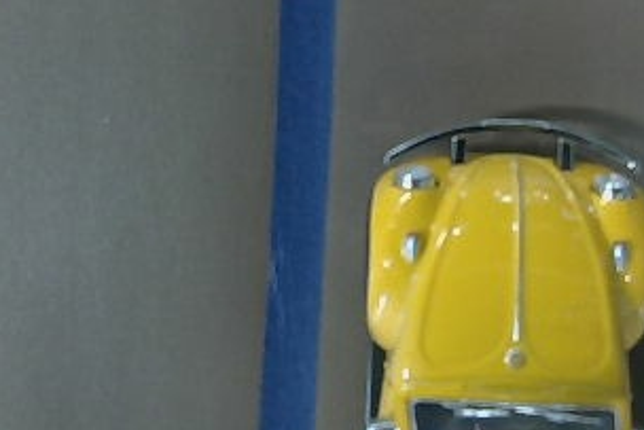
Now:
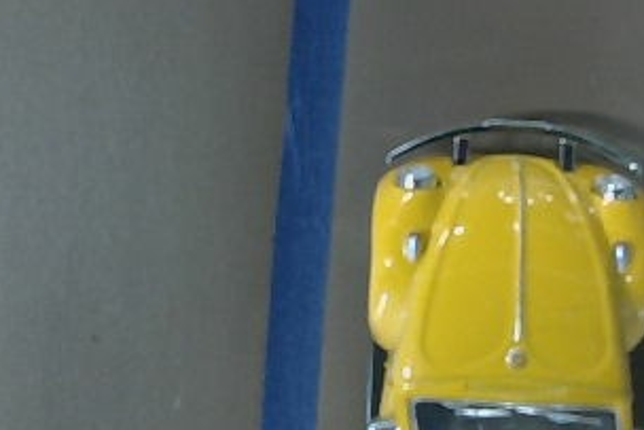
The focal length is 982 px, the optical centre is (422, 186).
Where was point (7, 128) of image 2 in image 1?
out of view
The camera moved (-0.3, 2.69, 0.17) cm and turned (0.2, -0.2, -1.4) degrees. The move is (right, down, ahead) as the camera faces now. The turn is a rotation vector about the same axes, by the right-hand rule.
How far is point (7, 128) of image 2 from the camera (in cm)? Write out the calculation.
In image 1: out of view, so can't triangulate
Estimated depth ≈ 17.8 cm
